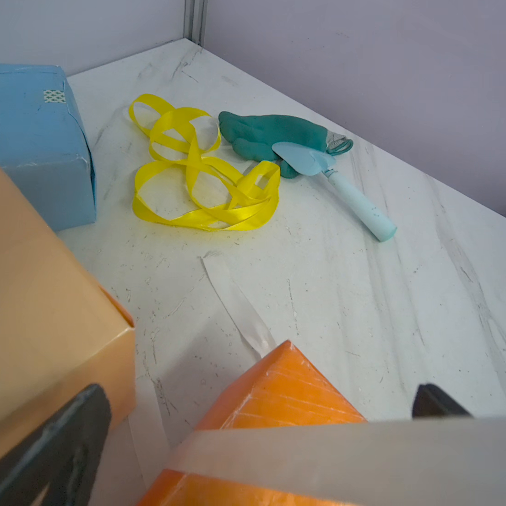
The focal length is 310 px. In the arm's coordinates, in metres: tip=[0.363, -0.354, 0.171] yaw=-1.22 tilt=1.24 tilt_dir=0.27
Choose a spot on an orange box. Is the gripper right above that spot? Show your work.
Orange box: pixel (283, 394)
Where the gripper would land: (212, 477)
Offset right in the picture: about 0.026 m
Offset up in the picture: about 0.025 m
Picture right, in the arm's axes = (cos(yaw), sin(yaw)) = (cos(-1.22), sin(-1.22)) = (0.344, -0.939)
Picture up, in the arm's axes = (-sin(yaw), cos(yaw)) = (0.939, 0.344)
Move = offset right * picture right + offset up * picture up = 0.026 * (0.344, -0.939) + 0.025 * (0.939, 0.344) = (0.032, -0.016) m
Target = tip + move = (0.363, -0.354) + (0.032, -0.016) = (0.395, -0.370) m
Distance to move = sqrt(0.032^2 + (-0.016)^2) = 0.036 m
Lined up (within 0.02 m)? 0.036 >= 0.02, so no
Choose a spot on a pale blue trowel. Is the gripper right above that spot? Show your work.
Pale blue trowel: pixel (310, 161)
Where the gripper would land: (212, 477)
Offset right in the picture: about 0.088 m
Offset up in the picture: about 0.310 m
Picture right, in the arm's axes = (cos(yaw), sin(yaw)) = (cos(-1.22), sin(-1.22)) = (0.344, -0.939)
Picture up, in the arm's axes = (-sin(yaw), cos(yaw)) = (0.939, 0.344)
Move = offset right * picture right + offset up * picture up = 0.088 * (0.344, -0.939) + 0.310 * (0.939, 0.344) = (0.321, 0.024) m
Target = tip + move = (0.363, -0.354) + (0.321, 0.024) = (0.684, -0.330) m
Distance to move = sqrt(0.321^2 + 0.024^2) = 0.322 m
Lined up (within 0.02 m)? 0.322 >= 0.02, so no
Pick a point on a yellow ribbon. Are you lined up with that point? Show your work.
Yellow ribbon: pixel (249, 209)
Where the gripper would land: (212, 477)
Offset right in the picture: about 0.011 m
Offset up in the picture: about 0.211 m
Picture right, in the arm's axes = (cos(yaw), sin(yaw)) = (cos(-1.22), sin(-1.22)) = (0.344, -0.939)
Picture up, in the arm's axes = (-sin(yaw), cos(yaw)) = (0.939, 0.344)
Move = offset right * picture right + offset up * picture up = 0.011 * (0.344, -0.939) + 0.211 * (0.939, 0.344) = (0.202, 0.062) m
Target = tip + move = (0.363, -0.354) + (0.202, 0.062) = (0.565, -0.292) m
Distance to move = sqrt(0.202^2 + 0.062^2) = 0.211 m
Lined up (within 0.02 m)? 0.211 >= 0.02, so no
